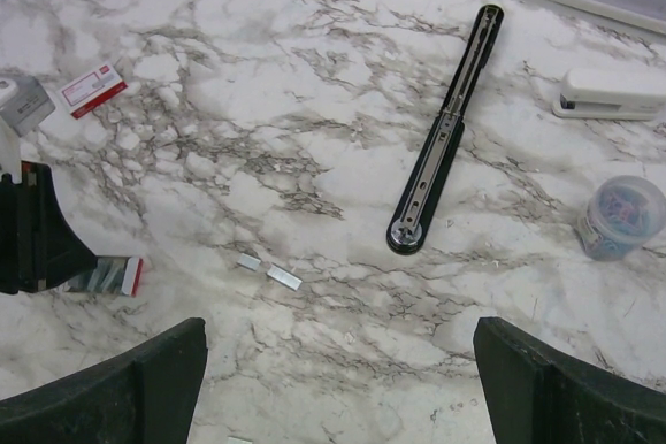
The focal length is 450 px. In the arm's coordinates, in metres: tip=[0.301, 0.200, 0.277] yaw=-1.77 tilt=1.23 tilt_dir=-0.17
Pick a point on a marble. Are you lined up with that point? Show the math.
Marble: at (265, 130)
Spot straight below the gripper: (374, 392)
Gap right in the image ≈ -0.111 m
Gap up in the image ≈ 0.270 m
Image right, in the arm's axes = (cos(yaw), sin(yaw)) = (cos(-1.77), sin(-1.77)) = (-0.198, -0.980)
Image up, in the arm's axes = (-sin(yaw), cos(yaw)) = (0.980, -0.198)
Move = gap right × image right + gap up × image up = -0.111 × (-0.198, -0.980) + 0.270 × (0.980, -0.198) = (0.287, 0.055) m
New position = tip + move = (0.301, 0.200) + (0.287, 0.055) = (0.588, 0.255) m
Length of the move = √(0.287² + 0.055²) = 0.292 m
Lined up (within 0.02 m)? 0.292 ≥ 0.02, so no
